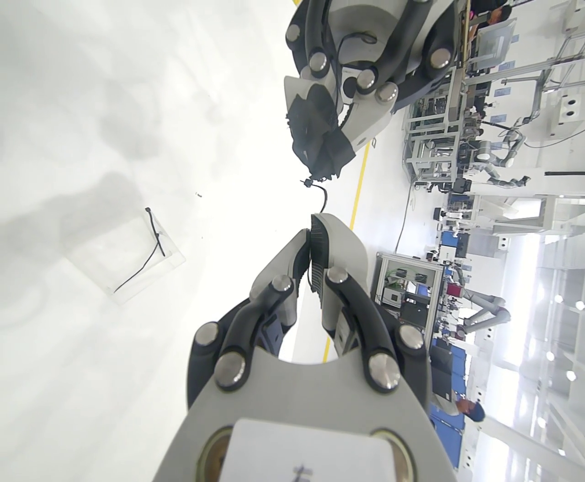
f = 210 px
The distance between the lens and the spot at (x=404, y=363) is 2.5 inches.
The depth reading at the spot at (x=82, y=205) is 9.9 inches.
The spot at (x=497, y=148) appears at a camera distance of 123.6 inches.
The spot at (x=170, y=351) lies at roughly 14.0 inches from the camera.
